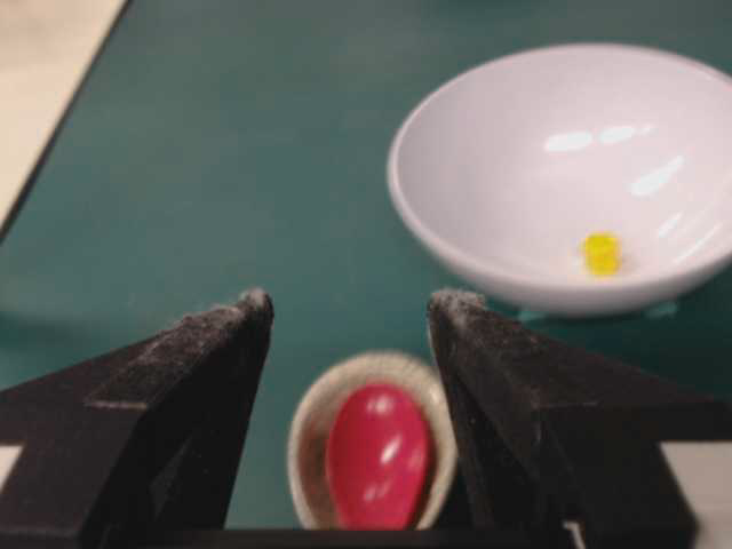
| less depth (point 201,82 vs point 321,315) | Point 321,315. |
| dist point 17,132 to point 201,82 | 13 cm. |
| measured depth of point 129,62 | 58 cm. |
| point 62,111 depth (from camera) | 54 cm. |
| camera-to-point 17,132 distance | 53 cm. |
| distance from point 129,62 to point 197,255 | 25 cm. |
